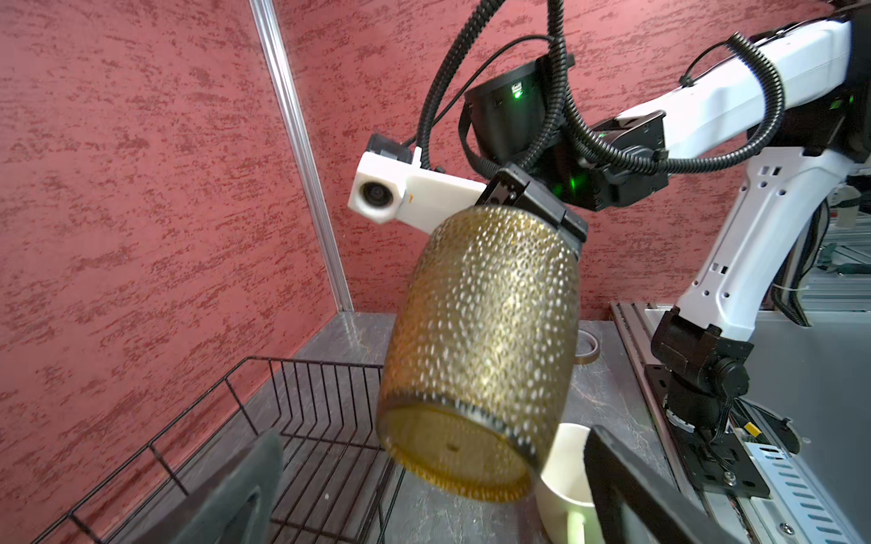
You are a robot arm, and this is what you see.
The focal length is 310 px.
> What distance is the mug at (560, 507) from the robot's fingertips?
[A] 508 mm
[B] 978 mm
[C] 137 mm
[D] 263 mm
D
